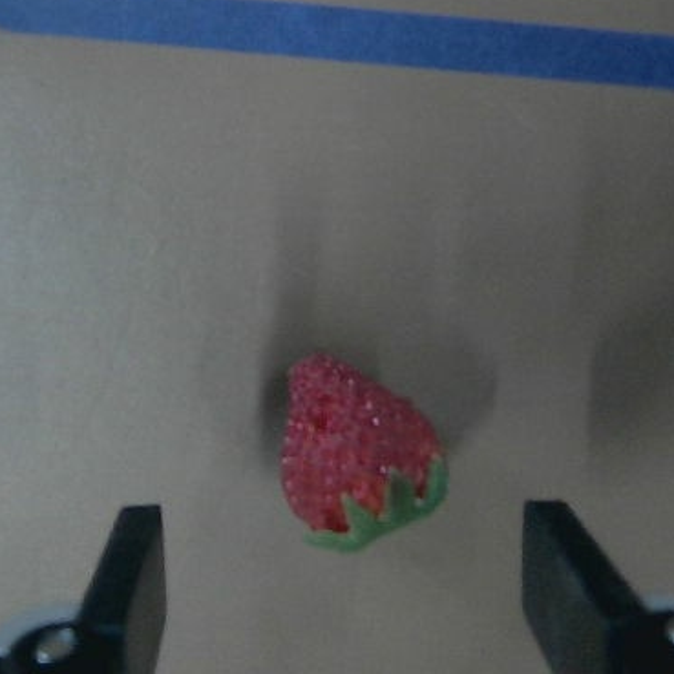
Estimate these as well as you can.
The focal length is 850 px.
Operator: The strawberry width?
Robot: About 2.9 cm.
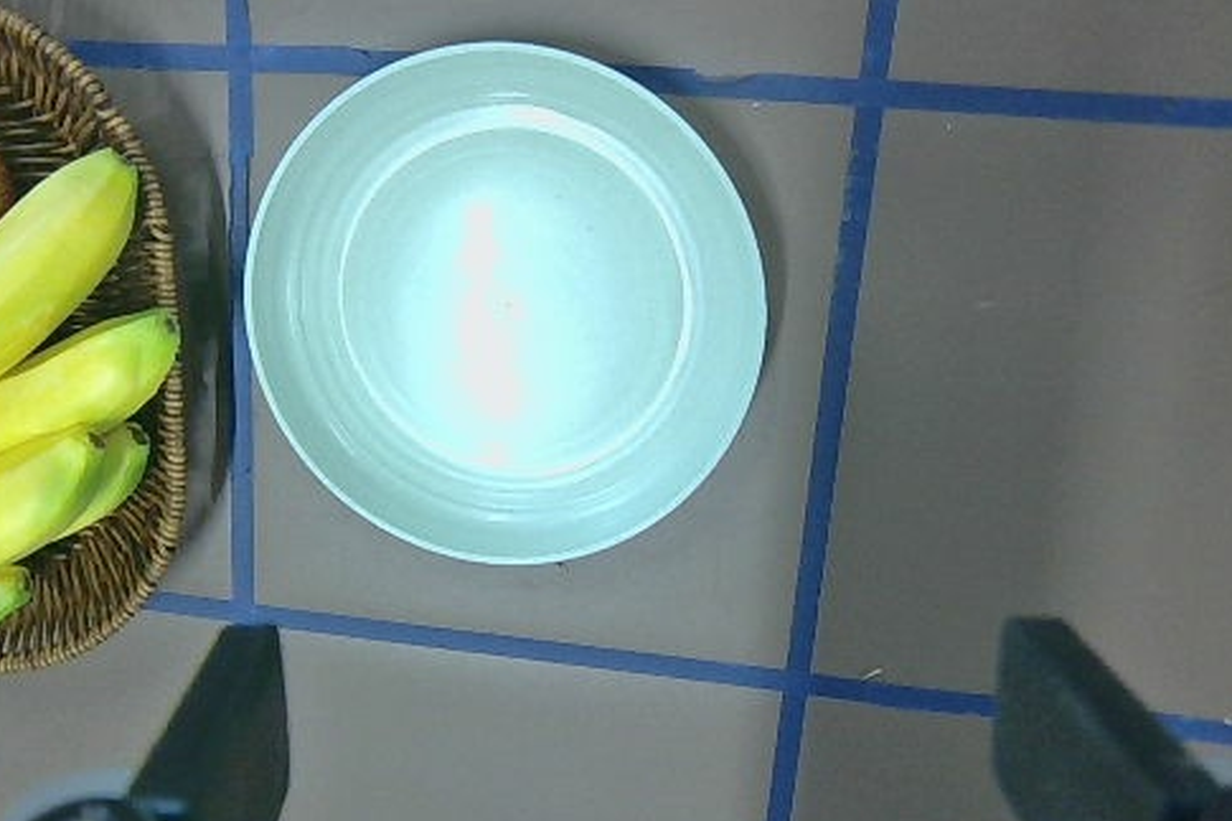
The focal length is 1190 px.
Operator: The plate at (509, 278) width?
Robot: About 19.5 cm.
